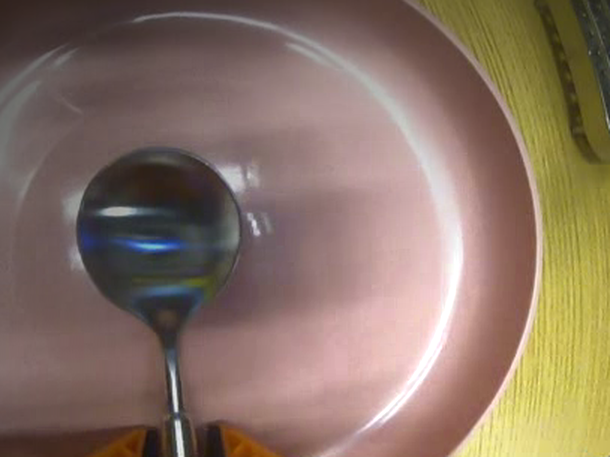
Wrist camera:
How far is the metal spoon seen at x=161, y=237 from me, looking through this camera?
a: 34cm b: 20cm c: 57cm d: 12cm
d
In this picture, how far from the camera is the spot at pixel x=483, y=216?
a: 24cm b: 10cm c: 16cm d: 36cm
c
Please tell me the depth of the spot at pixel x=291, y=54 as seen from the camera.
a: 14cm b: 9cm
a
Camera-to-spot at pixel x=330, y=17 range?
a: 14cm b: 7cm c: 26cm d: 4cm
a
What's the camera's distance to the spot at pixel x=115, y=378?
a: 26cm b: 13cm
b
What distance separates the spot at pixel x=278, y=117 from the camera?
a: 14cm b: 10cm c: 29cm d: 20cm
a
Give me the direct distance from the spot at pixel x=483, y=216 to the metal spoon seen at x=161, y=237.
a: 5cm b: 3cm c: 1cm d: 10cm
d
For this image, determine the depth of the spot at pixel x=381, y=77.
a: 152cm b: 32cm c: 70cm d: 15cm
d
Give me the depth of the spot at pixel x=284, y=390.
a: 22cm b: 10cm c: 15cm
c
